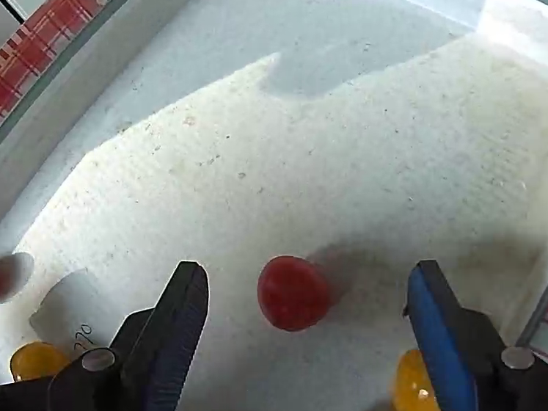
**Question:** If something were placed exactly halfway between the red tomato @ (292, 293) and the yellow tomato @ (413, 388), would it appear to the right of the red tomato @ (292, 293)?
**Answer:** yes

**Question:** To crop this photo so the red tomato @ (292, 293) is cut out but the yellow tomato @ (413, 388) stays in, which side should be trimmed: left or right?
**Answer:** left

